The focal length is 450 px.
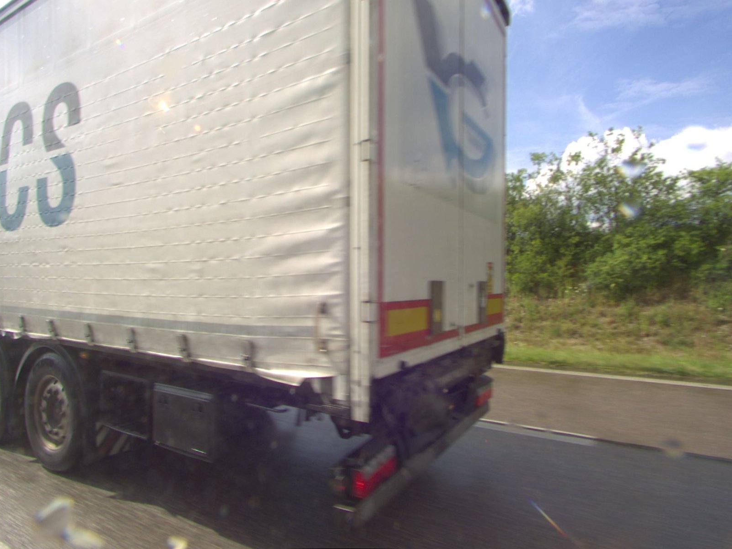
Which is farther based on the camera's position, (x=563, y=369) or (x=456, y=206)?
(x=563, y=369)

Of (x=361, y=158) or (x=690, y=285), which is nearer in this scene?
(x=361, y=158)

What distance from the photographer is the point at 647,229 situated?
1461 centimetres

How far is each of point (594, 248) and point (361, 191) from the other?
1738 centimetres

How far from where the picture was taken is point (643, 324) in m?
13.0

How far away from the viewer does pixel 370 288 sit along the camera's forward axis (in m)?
2.02

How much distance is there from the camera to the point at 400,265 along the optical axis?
1920mm

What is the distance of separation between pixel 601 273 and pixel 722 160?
585 centimetres

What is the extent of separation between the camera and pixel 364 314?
79.7 inches

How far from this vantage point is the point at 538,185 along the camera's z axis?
743 inches

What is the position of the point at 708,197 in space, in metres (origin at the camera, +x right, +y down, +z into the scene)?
(11.35, -2.45, 15.67)

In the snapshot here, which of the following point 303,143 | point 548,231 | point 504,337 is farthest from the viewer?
point 548,231

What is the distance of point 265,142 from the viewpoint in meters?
2.27

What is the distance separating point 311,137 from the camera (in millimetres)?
2154

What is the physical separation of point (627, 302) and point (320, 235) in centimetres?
1454

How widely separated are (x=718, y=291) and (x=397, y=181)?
14.8 metres

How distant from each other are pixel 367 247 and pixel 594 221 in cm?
1769

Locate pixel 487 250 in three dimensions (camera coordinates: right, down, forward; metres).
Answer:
(0.78, -0.15, 2.98)

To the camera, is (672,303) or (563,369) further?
(672,303)

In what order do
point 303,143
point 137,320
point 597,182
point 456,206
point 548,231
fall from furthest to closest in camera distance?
point 548,231
point 597,182
point 137,320
point 456,206
point 303,143

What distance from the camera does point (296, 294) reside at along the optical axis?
2199 mm

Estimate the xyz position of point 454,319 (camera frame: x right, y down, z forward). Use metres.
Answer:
(0.50, 0.25, 2.58)

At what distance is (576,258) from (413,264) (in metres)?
16.0
